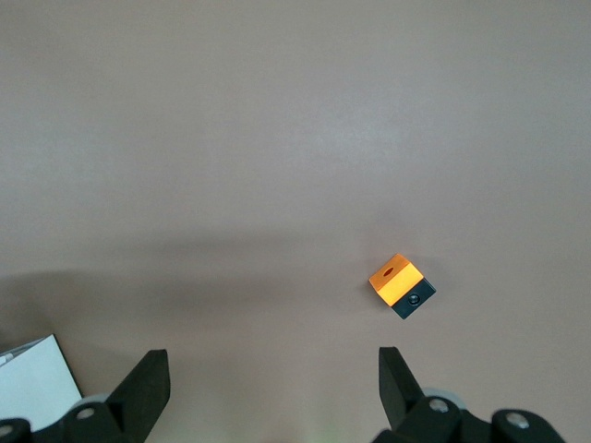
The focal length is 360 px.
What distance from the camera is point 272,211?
2.052 feet

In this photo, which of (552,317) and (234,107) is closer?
(234,107)

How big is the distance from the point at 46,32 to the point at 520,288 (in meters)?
0.93

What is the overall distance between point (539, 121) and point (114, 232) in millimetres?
760

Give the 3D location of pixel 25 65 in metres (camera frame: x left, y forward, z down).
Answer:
(0.458, 0.596, -0.266)

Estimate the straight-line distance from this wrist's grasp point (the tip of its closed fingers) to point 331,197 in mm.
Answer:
474

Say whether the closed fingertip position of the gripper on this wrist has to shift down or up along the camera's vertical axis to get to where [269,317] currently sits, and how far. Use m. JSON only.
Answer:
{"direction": "down", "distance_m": 0.112}

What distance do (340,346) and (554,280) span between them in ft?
1.33

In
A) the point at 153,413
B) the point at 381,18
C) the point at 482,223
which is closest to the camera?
the point at 153,413

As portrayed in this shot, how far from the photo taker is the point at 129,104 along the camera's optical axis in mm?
603

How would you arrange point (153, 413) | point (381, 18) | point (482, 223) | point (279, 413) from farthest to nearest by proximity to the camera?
point (279, 413)
point (482, 223)
point (381, 18)
point (153, 413)

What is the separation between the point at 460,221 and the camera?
2.050ft

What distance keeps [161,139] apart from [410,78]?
43.4cm

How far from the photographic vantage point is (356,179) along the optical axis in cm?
61.7

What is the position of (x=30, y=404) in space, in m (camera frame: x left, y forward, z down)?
(0.425, 0.565, 0.290)

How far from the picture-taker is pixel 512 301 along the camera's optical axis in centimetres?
64.3

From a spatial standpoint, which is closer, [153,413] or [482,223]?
[153,413]

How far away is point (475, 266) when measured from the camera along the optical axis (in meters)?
0.64

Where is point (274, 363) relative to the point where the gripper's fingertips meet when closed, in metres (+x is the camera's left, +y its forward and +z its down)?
(0.032, 0.500, 0.201)

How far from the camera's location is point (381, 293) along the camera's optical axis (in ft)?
1.85

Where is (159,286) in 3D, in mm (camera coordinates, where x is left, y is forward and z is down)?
(250, 644, 115)

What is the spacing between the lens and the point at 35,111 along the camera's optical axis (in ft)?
1.99

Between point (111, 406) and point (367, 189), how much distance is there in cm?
55.1

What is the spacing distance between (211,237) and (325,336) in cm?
27.5

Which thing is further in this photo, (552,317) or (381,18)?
(552,317)

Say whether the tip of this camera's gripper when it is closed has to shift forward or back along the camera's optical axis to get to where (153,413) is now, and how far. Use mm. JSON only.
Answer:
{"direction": "back", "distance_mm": 31}

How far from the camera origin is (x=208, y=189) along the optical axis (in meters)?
0.62
